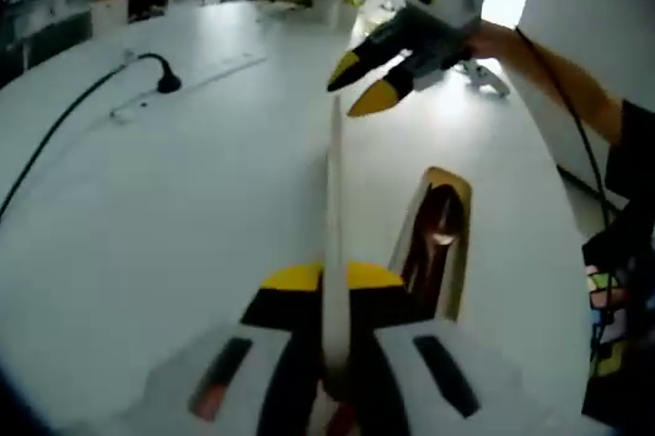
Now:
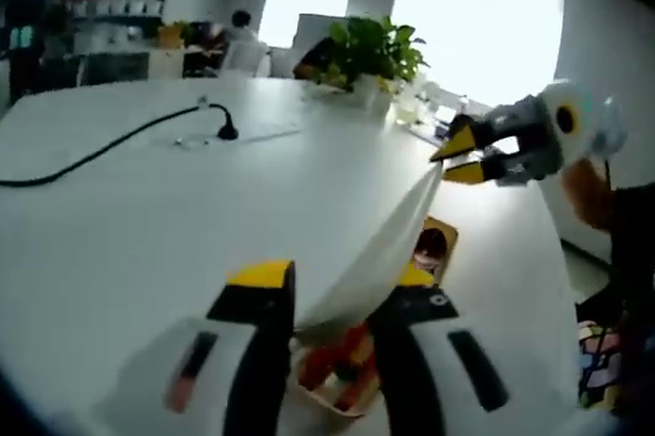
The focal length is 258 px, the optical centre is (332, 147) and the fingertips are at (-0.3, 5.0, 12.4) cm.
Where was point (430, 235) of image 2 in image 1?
[444, 200]
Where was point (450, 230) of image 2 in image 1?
[460, 183]
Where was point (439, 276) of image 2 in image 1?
[460, 250]
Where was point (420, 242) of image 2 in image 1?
[430, 205]
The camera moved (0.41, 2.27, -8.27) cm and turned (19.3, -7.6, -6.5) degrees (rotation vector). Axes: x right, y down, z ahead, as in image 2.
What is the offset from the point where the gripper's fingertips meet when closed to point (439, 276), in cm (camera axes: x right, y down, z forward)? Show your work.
Match in image 1: (460, 250)
Lens distortion: noticeable, but triangulation still works here
Without the rotation = (460, 250) rotated by (-19.3, 7.6, 6.5) degrees = (524, 412)
Disparity in y = 412 - 276 = 136 px
Pixels from centre = 412 - 147 = 265 px
Depth = (focal length · move down - pixels from centre · move ahead) / disparity = (258 · 2.27 - 265 · (-8.27)) / 136 = (585.66 - (-2191.55)) / 136 = 2777.21 / 136 = 20.4 cm
Right of the camera ≈ 10.0 cm
Down from the camera ≈ 12.1 cm
From the fingertips = (right, down, depth) - fingertips = (10.0, 12.1, 20.4) - (-0.3, 5.0, 12.4) = (10.3, 7.1, 8.0) cm
Between the fingers? no
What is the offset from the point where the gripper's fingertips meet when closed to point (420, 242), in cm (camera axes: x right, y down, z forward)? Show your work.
Match in image 1: (430, 205)
Lens distortion: small
Without the rotation = (430, 205) rotated by (-19.3, 7.6, 6.5) degrees = (477, 333)
Disparity in y = 333 - 242 = 91 px
Pixels from centre = 333 - 147 = 186 px
Depth = (focal length · move down - pixels from centre · move ahead) / disparity = (258 · 2.27 - 186 · (-8.27)) / 91 = (585.66 - (-1538.22)) / 91 = 2123.88 / 91 = 23.3 cm
Right of the camera ≈ 8.8 cm
Down from the camera ≈ 9.5 cm
From the fingertips = (right, down, depth) - fingertips = (8.8, 9.5, 23.3) - (-0.3, 5.0, 12.4) = (9.1, 4.5, 10.9) cm
Between the fingers? no
